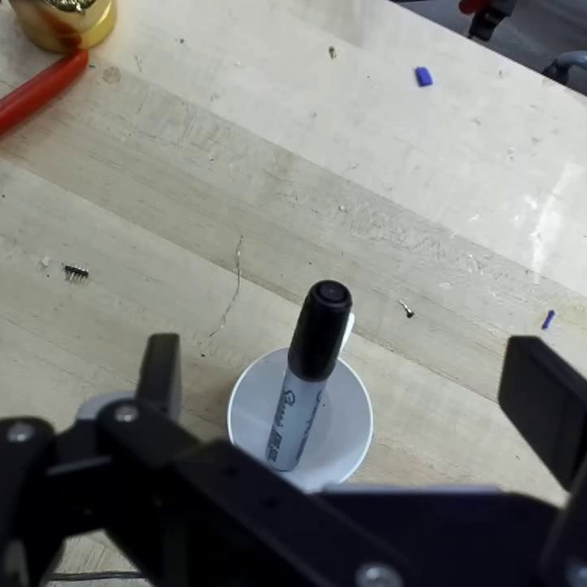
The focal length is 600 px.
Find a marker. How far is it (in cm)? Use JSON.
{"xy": [319, 331], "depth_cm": 26.1}
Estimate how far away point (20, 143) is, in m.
0.39
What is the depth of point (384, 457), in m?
0.38
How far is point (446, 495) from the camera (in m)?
0.10
